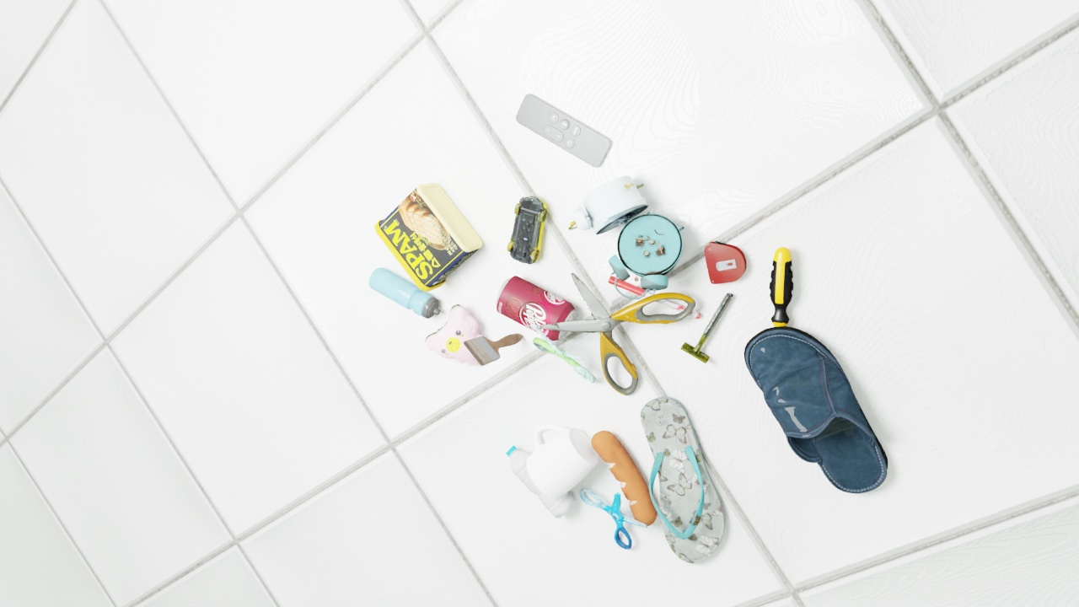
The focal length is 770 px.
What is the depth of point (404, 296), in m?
1.247
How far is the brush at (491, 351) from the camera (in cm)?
116.1
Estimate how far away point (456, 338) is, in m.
1.218
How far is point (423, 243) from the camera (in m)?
1.165
